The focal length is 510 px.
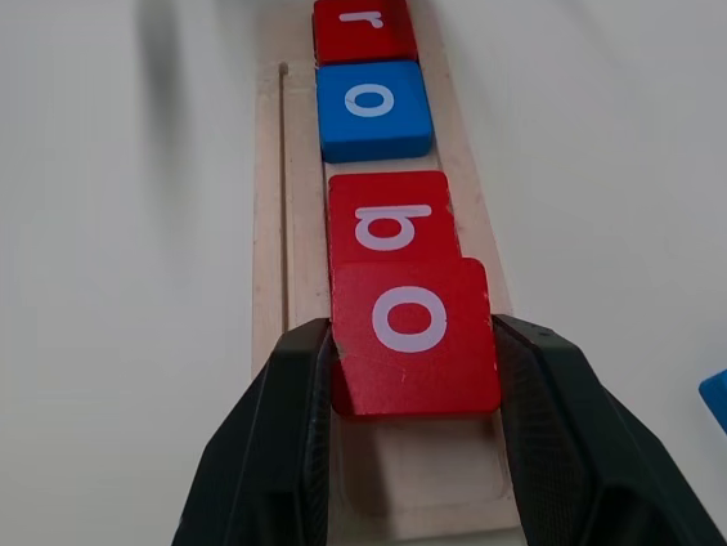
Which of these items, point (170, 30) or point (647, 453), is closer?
point (647, 453)

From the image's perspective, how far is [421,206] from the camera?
129 millimetres

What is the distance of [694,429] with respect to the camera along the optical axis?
0.383 feet

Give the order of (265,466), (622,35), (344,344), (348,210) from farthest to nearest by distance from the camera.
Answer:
(622,35) > (348,210) > (344,344) > (265,466)

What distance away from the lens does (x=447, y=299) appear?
99 mm

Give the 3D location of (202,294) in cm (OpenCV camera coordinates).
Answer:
(-4.2, 0.6, 13.4)

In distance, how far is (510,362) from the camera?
3.44 inches

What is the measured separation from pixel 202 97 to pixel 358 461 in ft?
0.417

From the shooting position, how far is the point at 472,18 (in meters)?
0.184

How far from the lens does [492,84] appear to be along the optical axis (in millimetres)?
169

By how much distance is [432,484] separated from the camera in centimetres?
10.3

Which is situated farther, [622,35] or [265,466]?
[622,35]

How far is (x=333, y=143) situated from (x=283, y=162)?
1.7 cm

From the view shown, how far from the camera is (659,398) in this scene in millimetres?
120

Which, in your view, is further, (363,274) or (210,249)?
(210,249)

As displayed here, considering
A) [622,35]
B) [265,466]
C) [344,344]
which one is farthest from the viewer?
[622,35]

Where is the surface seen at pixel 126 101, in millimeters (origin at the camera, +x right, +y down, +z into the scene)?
(-79, -57, 168)

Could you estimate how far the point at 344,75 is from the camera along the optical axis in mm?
156

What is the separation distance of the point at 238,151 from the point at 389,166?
0.048 m

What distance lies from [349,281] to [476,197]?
0.057 metres

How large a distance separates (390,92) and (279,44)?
0.154 ft

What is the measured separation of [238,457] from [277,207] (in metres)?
0.088

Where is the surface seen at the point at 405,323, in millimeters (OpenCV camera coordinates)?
(8, 10, 97)
